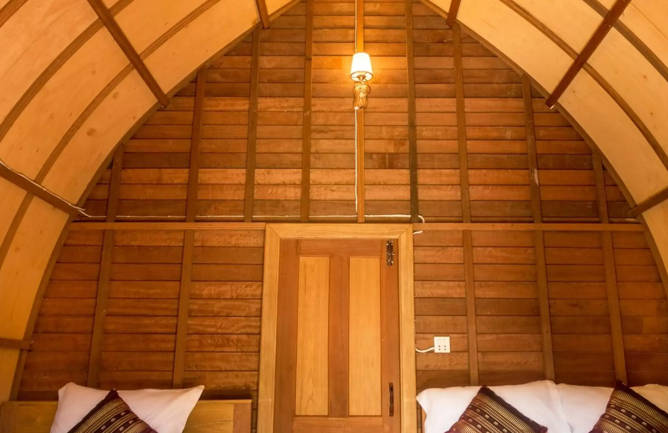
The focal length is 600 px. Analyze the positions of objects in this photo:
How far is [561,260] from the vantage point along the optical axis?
4118 millimetres

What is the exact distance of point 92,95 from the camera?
3800 mm

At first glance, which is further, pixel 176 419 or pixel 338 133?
pixel 338 133

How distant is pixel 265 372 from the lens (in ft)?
12.9

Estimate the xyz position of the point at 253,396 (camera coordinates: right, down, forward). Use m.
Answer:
(-0.52, 1.16, 3.92)

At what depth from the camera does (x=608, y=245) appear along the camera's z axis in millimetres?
4117

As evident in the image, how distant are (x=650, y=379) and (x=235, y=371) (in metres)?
2.72

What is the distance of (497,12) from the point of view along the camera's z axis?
4.14 m

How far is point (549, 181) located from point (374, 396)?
196 cm

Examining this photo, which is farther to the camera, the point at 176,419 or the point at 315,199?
the point at 315,199

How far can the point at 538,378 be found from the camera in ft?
12.9

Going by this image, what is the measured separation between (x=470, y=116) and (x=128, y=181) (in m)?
2.52

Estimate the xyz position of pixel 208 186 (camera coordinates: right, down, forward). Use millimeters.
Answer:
(-890, -213, 4333)

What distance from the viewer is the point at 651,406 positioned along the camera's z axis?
3438 millimetres

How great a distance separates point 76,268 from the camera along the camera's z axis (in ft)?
13.8

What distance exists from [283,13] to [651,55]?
8.71 ft

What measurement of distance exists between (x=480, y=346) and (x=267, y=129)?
214cm

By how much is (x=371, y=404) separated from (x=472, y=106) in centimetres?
224

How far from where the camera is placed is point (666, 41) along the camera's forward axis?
10.2 ft

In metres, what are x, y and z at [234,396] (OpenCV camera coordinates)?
(-0.64, 1.16, 3.93)
